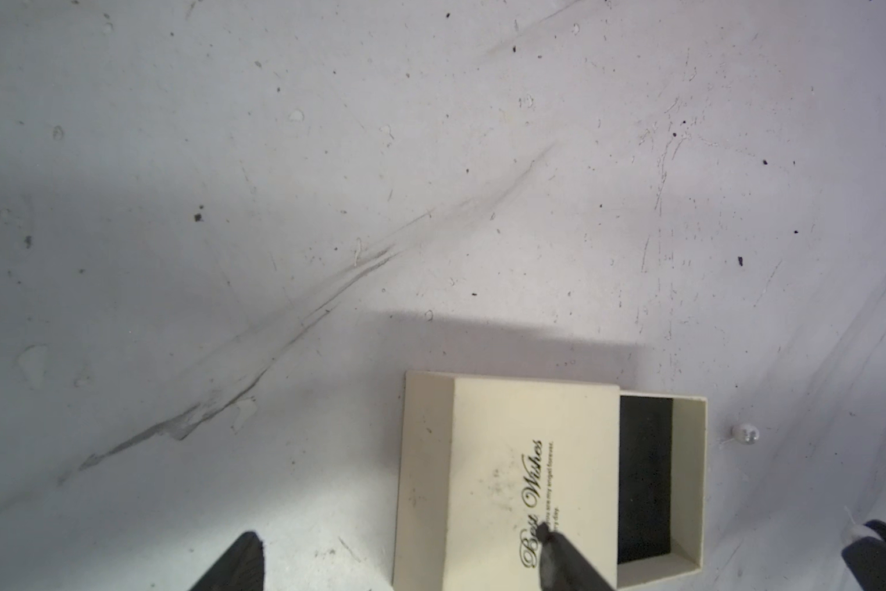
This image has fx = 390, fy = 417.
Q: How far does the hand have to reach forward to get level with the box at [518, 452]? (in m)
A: 0.041
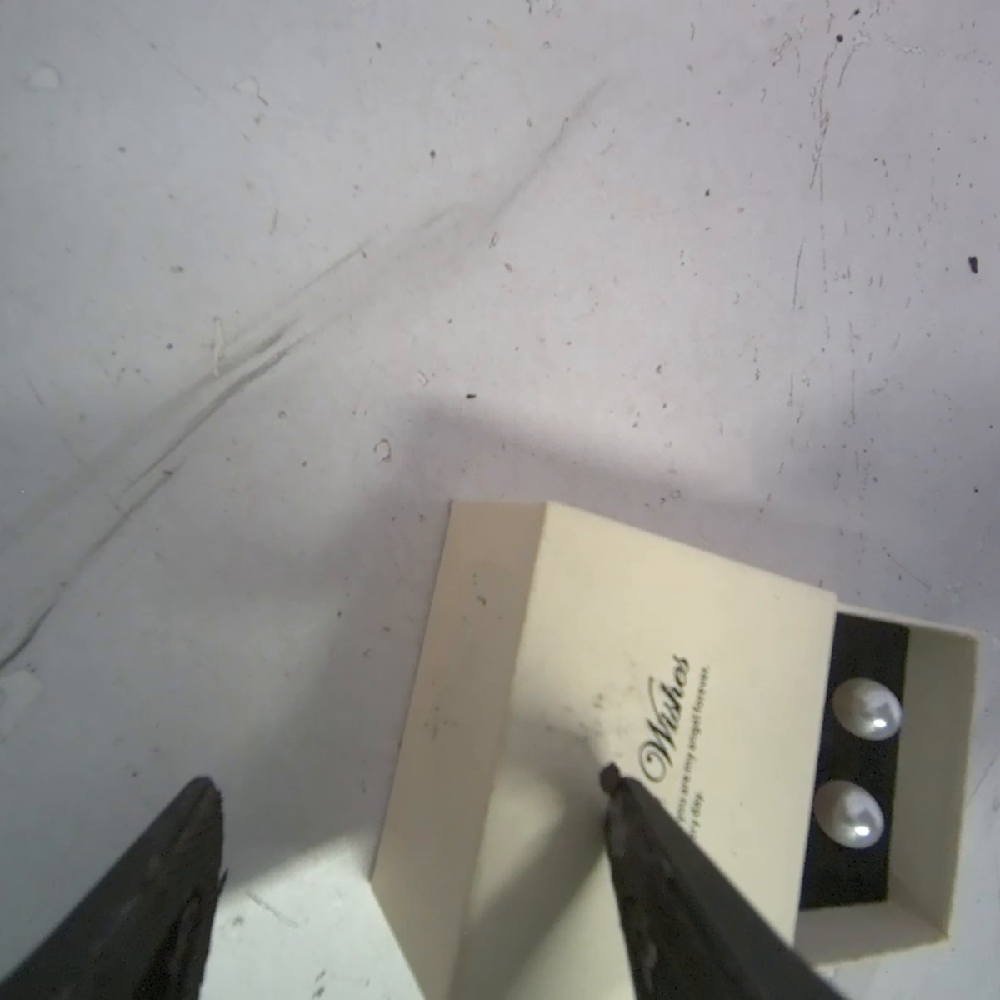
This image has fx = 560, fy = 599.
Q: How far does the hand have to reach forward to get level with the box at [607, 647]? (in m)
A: 0.017
